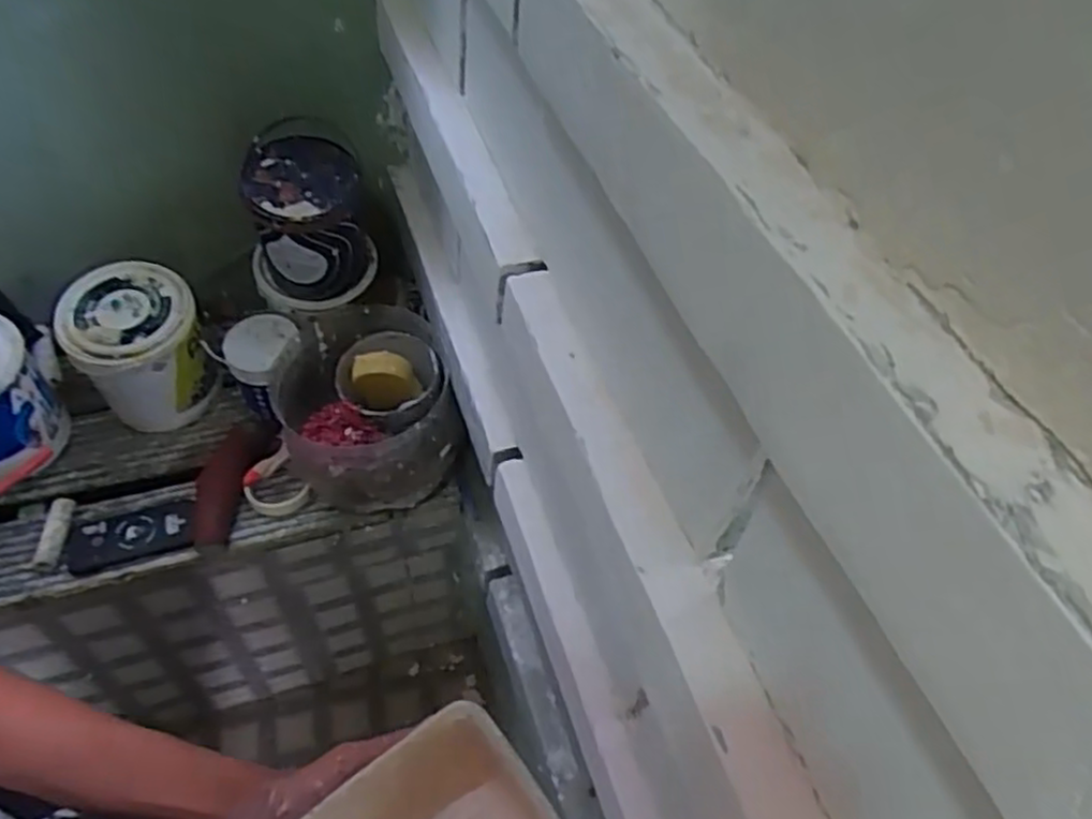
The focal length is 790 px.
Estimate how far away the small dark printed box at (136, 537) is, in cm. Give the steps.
Edges: (63, 554), (192, 522)
Actual span: about 18.3 cm
Span in pixels = sqrt((192 - 63)^2 + (554 - 522)^2) = 133 px
Depth = focal length * actual span / span in pixels = 790 * 18.3 / 133 = 108.7 cm
